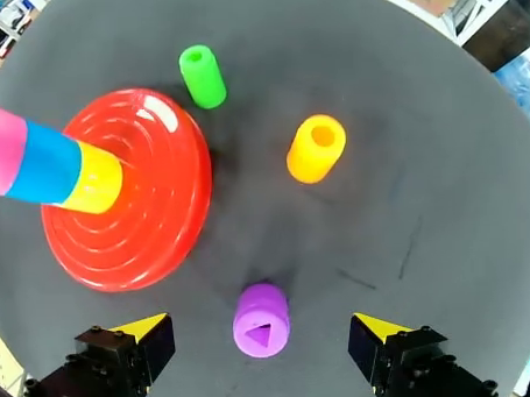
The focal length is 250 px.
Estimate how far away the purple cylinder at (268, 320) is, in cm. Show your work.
Physical size ~ 3.0 cm
Edge pixels: (233, 320), (289, 320)
Apparent size = 289 - 233 = 56 px
Distance from the camera = focal length * physical size / apparent size = 250 * 3.0 / 56 = 13.4 cm
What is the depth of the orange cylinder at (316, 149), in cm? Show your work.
Physical size ~ 2.7 cm
Edge pixels: (294, 138), (338, 160)
Apparent size = sqrt((338 - 294)**2 + (160 - 138)**2) = 49 px
Distance from the camera = focal length * physical size / apparent size = 250 * 2.7 / 49 = 13.8 cm
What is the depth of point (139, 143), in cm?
15.5
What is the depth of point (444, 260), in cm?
17.7
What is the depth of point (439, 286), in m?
0.176
